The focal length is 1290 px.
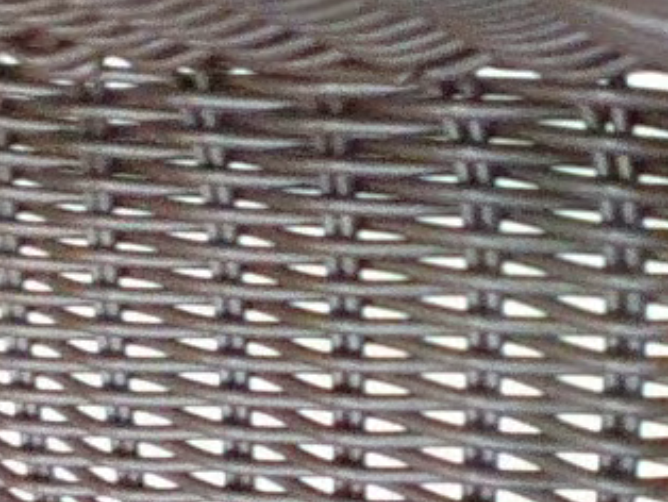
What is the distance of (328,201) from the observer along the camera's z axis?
20.3 cm

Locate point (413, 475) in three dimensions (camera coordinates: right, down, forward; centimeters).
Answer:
(1.3, 3.6, 20.7)

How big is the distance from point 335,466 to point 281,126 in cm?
5.6

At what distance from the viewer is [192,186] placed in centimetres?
21.1

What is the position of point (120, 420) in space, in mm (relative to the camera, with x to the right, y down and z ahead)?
(-38, 30, 227)

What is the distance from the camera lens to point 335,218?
0.666 ft

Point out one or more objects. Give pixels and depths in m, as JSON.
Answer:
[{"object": "dark weave", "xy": [271, 347], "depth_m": 0.214}]

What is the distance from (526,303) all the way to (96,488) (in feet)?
0.290

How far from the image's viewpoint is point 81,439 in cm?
23.1

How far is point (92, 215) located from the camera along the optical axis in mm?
219

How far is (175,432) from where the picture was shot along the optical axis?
22.4cm

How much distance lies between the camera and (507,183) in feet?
0.628

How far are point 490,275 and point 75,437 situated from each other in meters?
0.084

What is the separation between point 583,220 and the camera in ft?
0.616

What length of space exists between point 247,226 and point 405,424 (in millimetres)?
41
